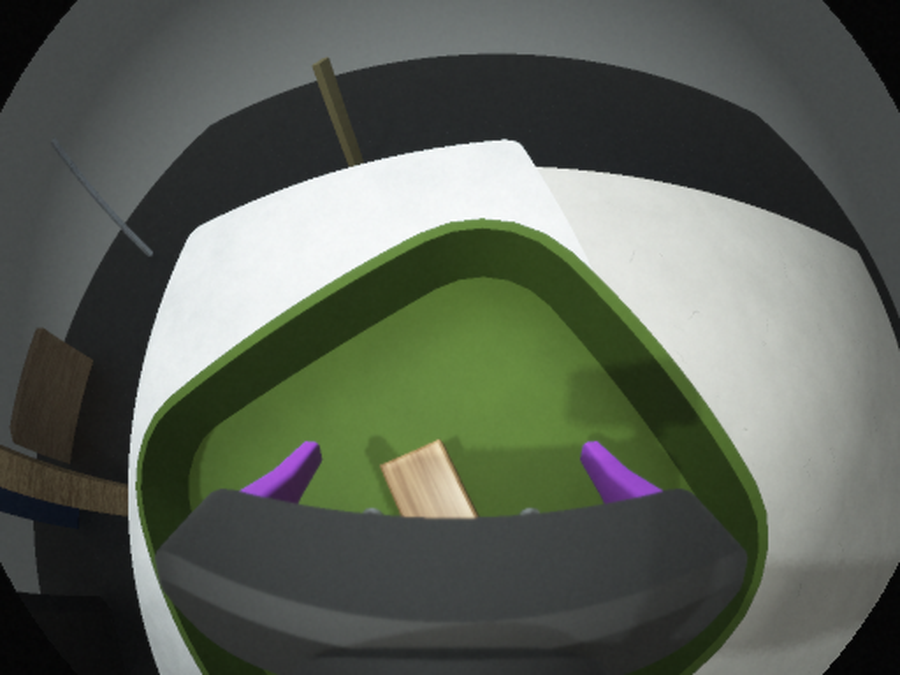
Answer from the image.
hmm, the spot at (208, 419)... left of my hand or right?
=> left
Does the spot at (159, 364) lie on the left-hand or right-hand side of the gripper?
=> Easy: left.
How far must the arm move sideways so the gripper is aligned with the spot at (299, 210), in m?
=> From here, 0.139 meters left.
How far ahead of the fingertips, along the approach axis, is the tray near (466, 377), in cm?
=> Close to 5.0 centimeters.
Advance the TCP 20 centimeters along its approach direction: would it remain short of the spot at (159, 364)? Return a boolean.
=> False
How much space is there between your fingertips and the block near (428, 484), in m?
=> Approximately 0.020 meters.
